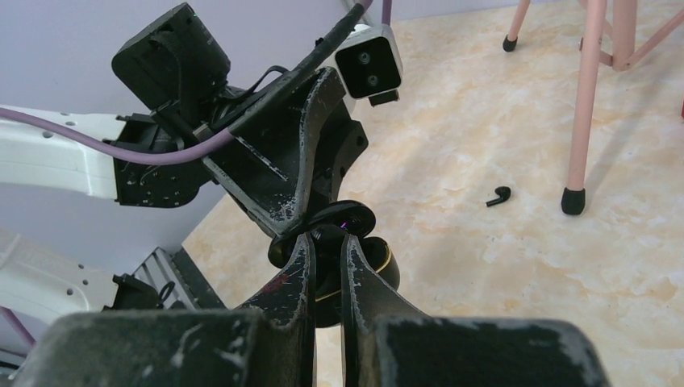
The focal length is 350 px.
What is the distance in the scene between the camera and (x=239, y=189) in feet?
0.590

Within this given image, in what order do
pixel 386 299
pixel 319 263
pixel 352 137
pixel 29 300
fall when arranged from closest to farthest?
pixel 386 299
pixel 319 263
pixel 352 137
pixel 29 300

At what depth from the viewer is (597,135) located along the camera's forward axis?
0.384 metres

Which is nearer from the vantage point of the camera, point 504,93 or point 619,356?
point 619,356

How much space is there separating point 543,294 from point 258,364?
348mm

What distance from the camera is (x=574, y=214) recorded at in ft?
1.115

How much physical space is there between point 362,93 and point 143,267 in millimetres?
665

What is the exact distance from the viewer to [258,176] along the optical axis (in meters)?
0.186

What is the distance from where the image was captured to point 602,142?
376 mm

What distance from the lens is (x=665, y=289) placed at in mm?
274

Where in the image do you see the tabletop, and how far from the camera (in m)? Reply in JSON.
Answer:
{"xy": [528, 266], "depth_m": 0.338}

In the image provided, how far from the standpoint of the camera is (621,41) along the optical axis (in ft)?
1.205

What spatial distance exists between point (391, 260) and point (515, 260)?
249 millimetres

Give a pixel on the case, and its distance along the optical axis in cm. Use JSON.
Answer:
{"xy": [378, 255], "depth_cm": 15.4}

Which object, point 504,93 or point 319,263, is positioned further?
point 504,93

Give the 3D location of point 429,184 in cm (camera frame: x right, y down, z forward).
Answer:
(11.7, -1.6, 46.7)

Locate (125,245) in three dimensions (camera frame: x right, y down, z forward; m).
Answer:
(-0.443, 0.101, 0.706)

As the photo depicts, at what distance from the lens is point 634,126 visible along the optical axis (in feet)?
1.208

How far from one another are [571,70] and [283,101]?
0.437 meters
